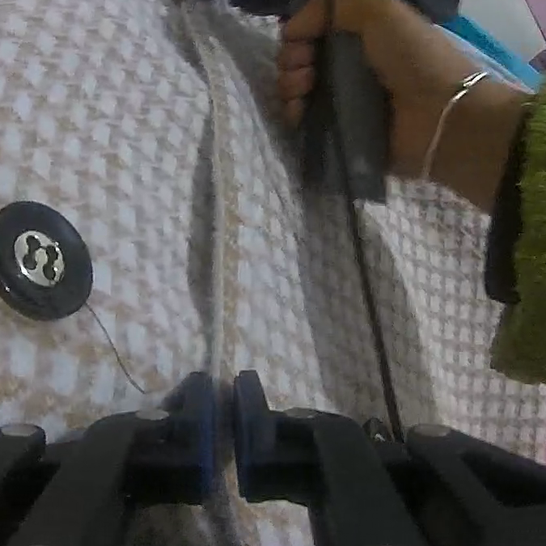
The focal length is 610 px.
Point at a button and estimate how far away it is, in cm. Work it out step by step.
Pixel: (37, 271)
Edges: (0, 209), (73, 315)
Apparent size = sqrt((73 - 0)^2 + (315 - 209)^2) = 129 px
Physical size ≈ 2.8 cm
Depth = focal length * physical size / apparent size = 610 * 2.8 / 129 = 13.2 cm
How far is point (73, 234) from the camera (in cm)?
14.2
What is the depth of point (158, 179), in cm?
19.6
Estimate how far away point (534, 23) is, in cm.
113.8
